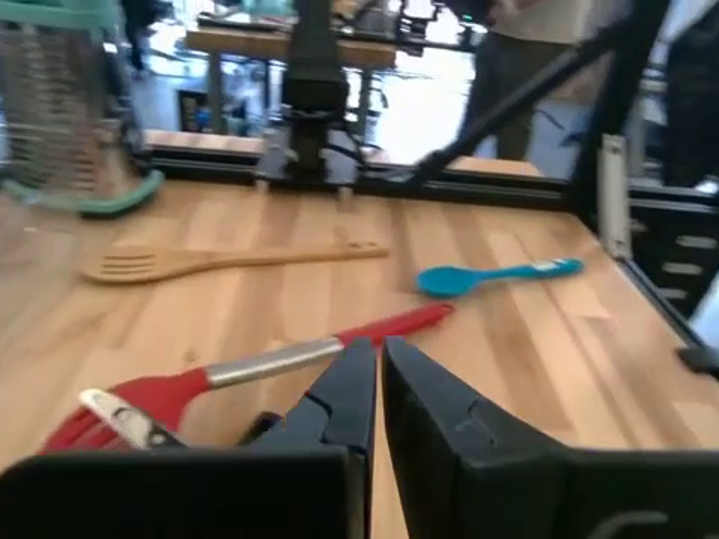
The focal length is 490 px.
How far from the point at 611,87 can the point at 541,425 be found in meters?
0.429

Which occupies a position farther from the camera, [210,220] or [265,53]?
[265,53]

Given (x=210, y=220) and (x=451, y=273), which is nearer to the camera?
(x=451, y=273)

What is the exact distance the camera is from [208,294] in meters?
0.429

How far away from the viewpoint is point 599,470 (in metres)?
0.036

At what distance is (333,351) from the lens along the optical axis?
0.357 meters

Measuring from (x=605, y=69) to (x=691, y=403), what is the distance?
390 millimetres

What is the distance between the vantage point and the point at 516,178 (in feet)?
2.272

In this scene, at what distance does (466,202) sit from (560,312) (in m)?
0.232

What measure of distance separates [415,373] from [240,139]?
2.432ft

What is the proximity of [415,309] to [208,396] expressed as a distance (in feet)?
0.619

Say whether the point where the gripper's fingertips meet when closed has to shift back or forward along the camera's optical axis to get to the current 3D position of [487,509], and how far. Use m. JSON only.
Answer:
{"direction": "back", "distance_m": 0.058}

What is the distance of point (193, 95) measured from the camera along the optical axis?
229.8 cm

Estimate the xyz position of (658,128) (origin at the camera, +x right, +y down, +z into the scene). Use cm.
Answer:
(116.2, -55.1, 193.5)

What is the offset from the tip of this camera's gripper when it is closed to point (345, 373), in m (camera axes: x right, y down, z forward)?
(-0.007, -0.002, -0.027)

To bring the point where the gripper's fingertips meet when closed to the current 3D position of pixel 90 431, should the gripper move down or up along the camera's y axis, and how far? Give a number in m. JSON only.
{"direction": "down", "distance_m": 0.071}

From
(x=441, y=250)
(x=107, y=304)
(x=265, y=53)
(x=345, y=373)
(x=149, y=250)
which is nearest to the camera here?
(x=345, y=373)

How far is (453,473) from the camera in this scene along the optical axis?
0.199 feet

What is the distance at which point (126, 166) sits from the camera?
0.533 metres

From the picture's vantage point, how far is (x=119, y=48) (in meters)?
0.482

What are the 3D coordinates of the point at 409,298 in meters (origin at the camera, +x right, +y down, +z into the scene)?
(0.046, 0.027, 0.456)

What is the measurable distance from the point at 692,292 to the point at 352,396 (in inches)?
31.95

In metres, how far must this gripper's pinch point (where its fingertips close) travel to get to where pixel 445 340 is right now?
0.311

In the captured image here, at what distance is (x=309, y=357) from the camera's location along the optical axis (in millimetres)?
343

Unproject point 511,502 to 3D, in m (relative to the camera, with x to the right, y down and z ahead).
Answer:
(0.014, 0.022, 0.046)

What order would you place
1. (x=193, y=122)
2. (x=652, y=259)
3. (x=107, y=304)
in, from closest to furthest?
(x=107, y=304), (x=652, y=259), (x=193, y=122)
